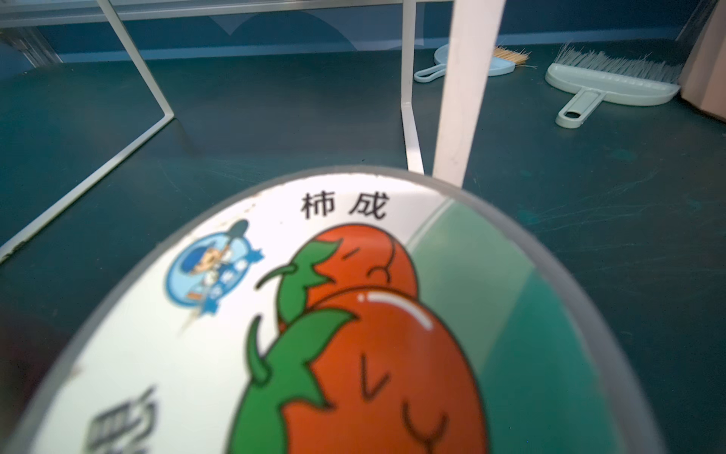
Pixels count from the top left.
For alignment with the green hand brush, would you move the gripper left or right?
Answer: right
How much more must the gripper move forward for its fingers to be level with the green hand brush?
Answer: 25.2 cm
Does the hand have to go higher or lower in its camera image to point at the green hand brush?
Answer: up
